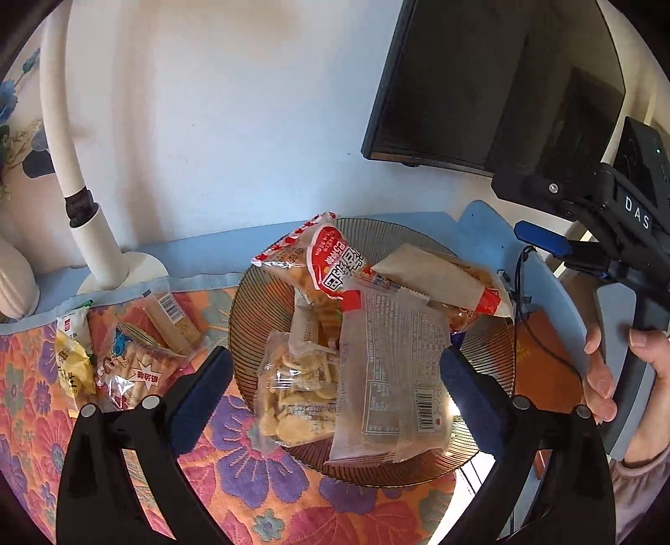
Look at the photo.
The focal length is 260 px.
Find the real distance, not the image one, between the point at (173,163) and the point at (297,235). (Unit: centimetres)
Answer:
Close to 18.7 cm.
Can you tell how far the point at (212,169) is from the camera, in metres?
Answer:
0.269 m or so.
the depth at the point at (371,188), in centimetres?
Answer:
About 39.1 cm.
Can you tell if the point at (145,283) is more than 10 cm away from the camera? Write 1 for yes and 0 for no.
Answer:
1
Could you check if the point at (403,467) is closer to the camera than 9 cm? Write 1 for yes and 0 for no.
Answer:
0
